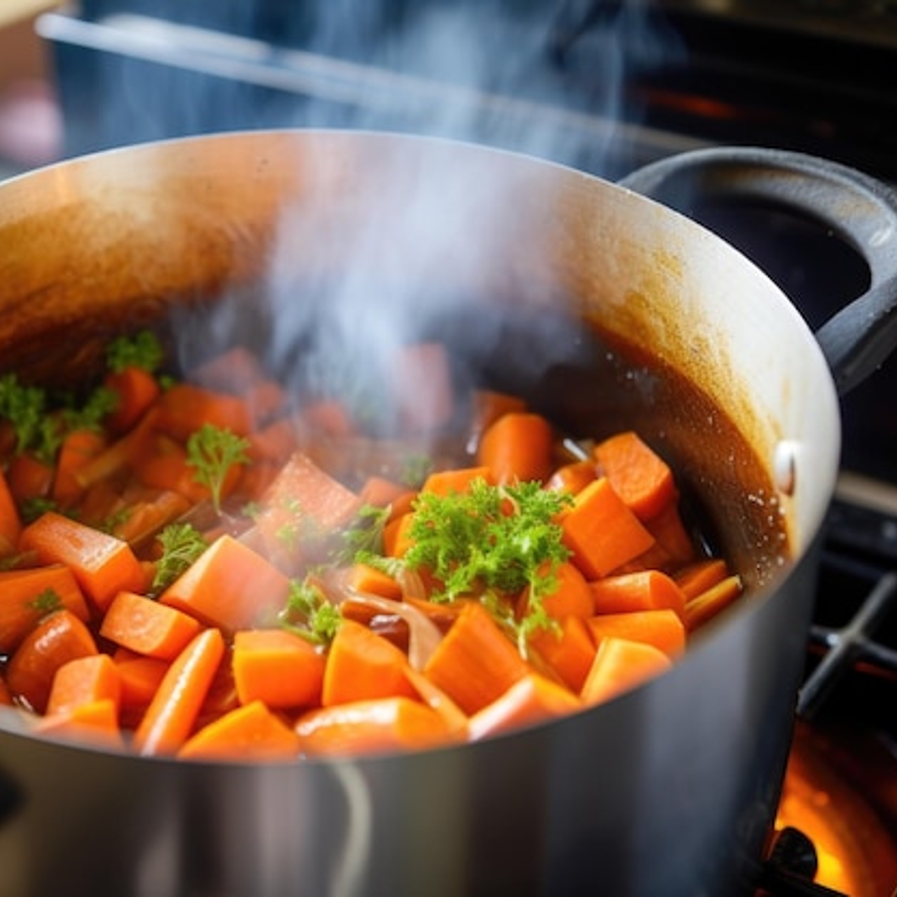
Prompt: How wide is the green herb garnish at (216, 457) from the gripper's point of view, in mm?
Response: Approximately 17 millimeters.

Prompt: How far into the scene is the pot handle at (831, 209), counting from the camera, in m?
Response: Approximately 0.542 meters.

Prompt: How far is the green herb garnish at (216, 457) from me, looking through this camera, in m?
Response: Approximately 0.633 meters.

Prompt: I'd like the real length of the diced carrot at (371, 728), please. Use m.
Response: Approximately 0.032 meters.

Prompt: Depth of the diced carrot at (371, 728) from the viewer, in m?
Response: Approximately 0.491 meters.

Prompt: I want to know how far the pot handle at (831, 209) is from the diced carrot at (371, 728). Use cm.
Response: Approximately 17.1 centimeters.

